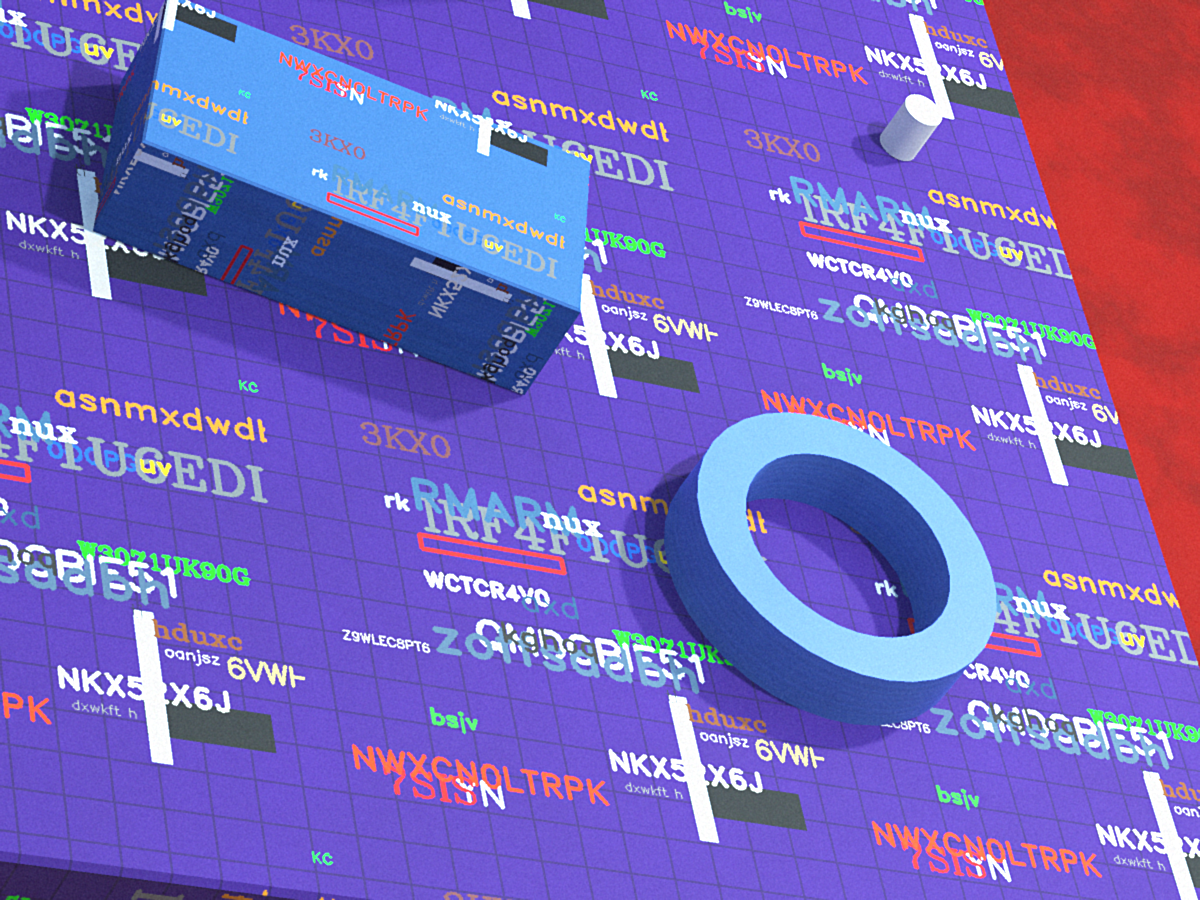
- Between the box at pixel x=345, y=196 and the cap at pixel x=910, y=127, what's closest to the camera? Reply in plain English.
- The box is in front.
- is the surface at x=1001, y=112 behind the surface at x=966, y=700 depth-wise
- yes
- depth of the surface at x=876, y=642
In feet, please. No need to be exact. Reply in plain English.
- The camera is 4 ft from the surface at x=876, y=642.
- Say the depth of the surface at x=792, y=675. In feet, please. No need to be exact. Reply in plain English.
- Maybe 4 ft.
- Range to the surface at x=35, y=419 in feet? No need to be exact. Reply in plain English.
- 4 ft, roughly.
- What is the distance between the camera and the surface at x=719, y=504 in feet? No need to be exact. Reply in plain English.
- It's roughly 4 ft from the lens.
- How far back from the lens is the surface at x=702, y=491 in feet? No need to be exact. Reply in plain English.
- The surface at x=702, y=491 sits about 4 ft away.
